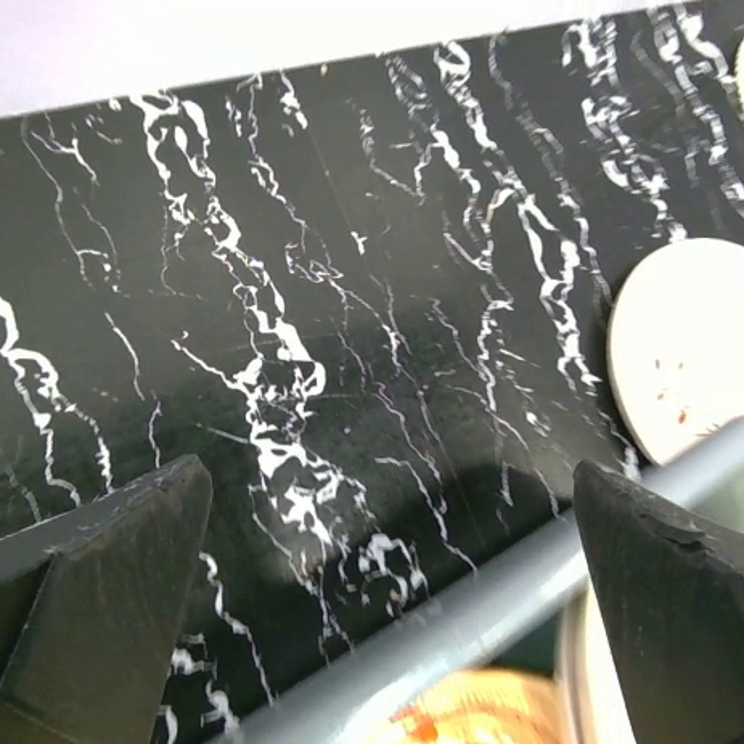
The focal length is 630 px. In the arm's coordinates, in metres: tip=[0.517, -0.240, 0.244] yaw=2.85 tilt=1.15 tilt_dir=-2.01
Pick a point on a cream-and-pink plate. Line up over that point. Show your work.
Cream-and-pink plate: at (715, 341)
Where the gripper would land: (273, 521)
Offset right in the image ≈ 0.325 m
Offset up in the image ≈ 0.142 m
Image right, in the arm's axes = (cos(yaw), sin(yaw)) = (cos(2.85), sin(2.85)) = (-0.958, 0.287)
Image up, in the arm's axes = (-sin(yaw), cos(yaw)) = (-0.287, -0.958)
Move = offset right × image right + offset up × image up = 0.325 × (-0.958, 0.287) + 0.142 × (-0.287, -0.958) = (-0.352, -0.043) m
Target = tip + move = (0.517, -0.240) + (-0.352, -0.043) = (0.165, -0.283) m
Length of the move = √((-0.352)² + (-0.043)²) = 0.355 m
Lined up already (within 0.02 m)? 0.355 ≥ 0.02, so no
